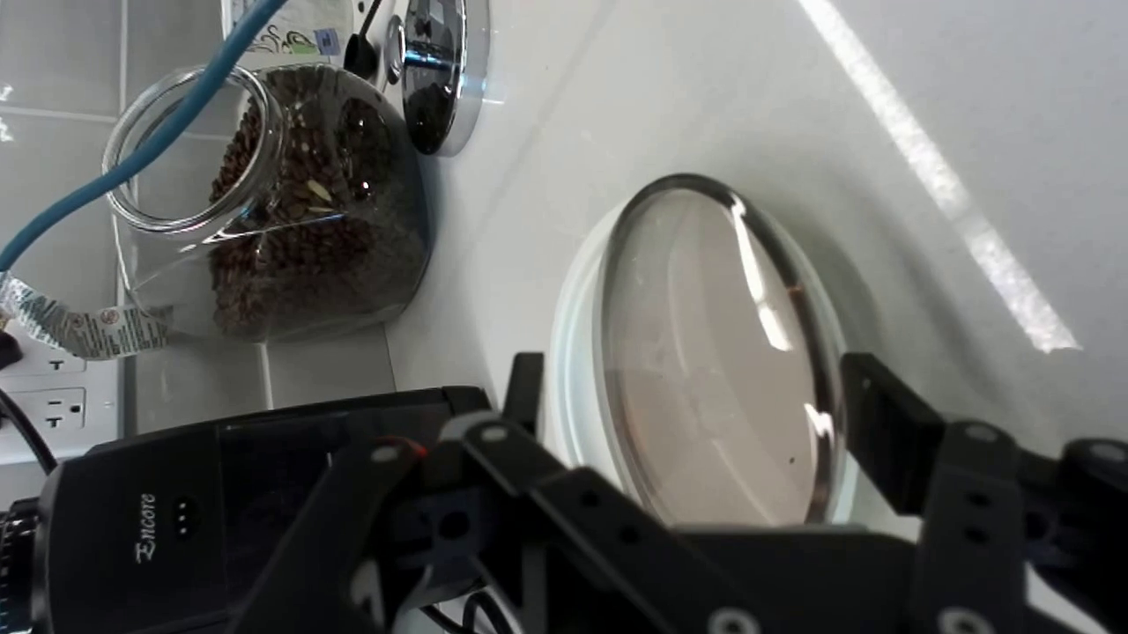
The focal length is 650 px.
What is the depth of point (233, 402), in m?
0.529
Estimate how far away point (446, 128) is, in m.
0.420
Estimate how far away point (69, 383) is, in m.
0.483
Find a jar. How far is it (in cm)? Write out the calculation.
Position in the image: (284, 256)
Endpoints: (245, 70), (290, 335)
Apparent size = sqrt((290 - 245)^2 + (335 - 70)^2) = 269 px
Physical size ≈ 19.5 cm
Depth = focal length * physical size / apparent size = 650 * 19.5 / 269 = 47.1 cm
